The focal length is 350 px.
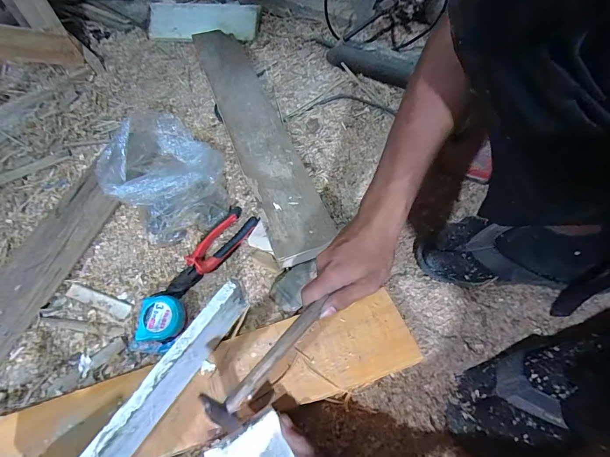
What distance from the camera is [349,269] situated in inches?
14.67

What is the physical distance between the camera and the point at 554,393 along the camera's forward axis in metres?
0.395

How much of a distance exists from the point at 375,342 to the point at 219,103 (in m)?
0.511

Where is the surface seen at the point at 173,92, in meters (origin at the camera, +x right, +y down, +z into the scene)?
(-0.280, -0.291, 0.746)

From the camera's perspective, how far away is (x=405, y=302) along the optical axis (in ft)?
1.597

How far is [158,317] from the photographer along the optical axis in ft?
1.500

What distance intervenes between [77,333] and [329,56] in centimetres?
65.6

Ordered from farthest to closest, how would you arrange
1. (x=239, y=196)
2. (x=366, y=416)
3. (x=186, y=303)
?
(x=239, y=196) > (x=186, y=303) > (x=366, y=416)

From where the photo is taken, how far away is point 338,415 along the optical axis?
0.426m

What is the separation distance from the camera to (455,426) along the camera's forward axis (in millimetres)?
426

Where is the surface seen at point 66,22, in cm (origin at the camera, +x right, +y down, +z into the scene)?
(-55.6, -48.1, 81.3)

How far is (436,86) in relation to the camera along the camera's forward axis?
0.360 metres

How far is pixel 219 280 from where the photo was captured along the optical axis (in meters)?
0.509

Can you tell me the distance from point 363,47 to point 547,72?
20.18 inches

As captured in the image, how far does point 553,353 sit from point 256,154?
0.495 metres

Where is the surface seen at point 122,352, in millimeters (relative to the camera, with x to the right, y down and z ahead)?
(-245, 167, 470)

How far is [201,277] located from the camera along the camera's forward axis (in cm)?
50.8

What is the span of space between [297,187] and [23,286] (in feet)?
1.371

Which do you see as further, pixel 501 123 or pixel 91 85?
pixel 91 85

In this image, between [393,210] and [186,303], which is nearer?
[393,210]

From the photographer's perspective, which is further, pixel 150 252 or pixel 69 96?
pixel 69 96

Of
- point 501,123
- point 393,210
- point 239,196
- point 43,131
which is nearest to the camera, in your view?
point 501,123

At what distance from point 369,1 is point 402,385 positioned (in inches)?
28.11
